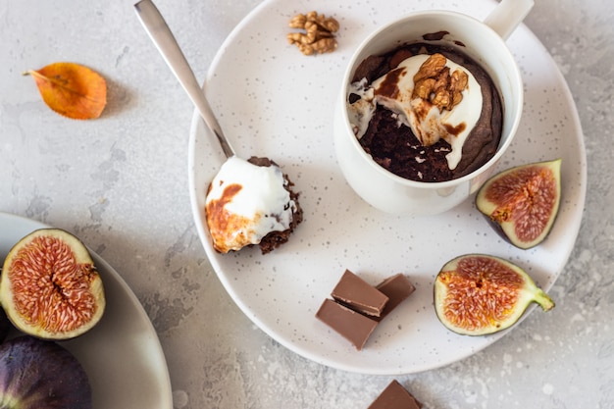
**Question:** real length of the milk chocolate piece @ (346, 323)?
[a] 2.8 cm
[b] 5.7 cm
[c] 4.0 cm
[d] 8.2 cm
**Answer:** [a]

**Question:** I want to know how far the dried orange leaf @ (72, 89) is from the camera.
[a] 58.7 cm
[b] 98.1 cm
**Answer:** [a]

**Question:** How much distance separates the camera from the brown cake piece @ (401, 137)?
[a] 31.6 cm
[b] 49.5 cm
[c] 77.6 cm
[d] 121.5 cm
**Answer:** [b]

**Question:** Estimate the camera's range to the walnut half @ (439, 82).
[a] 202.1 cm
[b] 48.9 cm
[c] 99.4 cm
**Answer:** [b]

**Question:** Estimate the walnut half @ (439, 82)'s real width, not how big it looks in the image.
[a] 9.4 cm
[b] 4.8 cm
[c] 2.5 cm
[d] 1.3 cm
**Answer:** [c]

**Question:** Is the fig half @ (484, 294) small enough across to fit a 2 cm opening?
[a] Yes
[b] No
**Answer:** [b]

